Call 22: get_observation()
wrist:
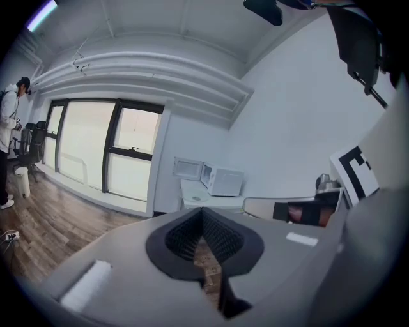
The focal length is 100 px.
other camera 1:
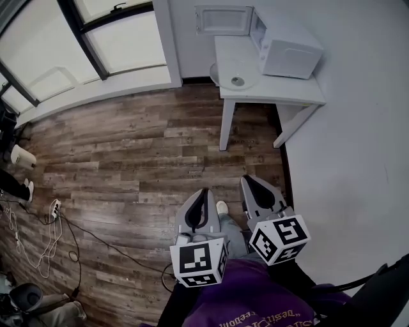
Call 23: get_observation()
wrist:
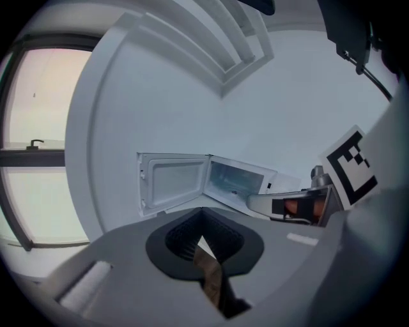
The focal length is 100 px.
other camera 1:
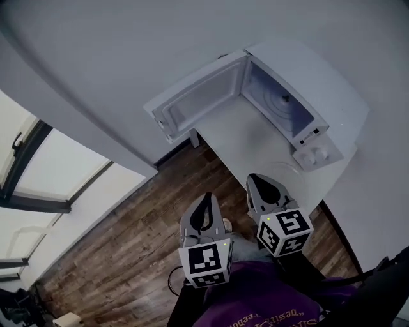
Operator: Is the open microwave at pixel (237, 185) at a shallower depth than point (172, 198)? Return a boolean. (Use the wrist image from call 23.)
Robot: false
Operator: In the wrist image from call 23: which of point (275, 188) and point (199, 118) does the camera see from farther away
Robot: point (199, 118)
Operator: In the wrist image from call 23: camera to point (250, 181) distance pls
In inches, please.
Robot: 25.1
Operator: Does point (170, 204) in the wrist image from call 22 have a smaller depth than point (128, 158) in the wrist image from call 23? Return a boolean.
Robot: false
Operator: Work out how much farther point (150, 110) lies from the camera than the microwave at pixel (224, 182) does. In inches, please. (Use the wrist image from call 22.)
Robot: 22.6
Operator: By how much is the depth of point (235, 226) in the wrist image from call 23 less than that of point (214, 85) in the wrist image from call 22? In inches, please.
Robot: 39.9
